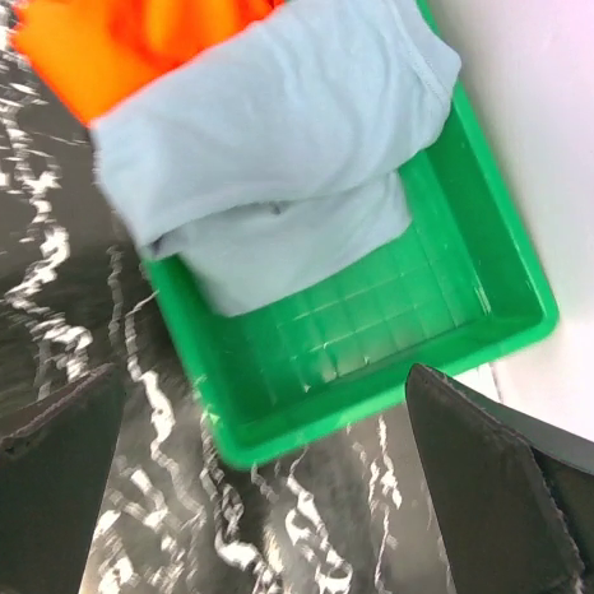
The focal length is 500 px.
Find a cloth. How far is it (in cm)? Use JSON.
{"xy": [296, 115], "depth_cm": 30.1}
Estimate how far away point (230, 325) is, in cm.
38.4
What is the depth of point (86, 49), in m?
0.296
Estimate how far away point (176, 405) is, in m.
0.379
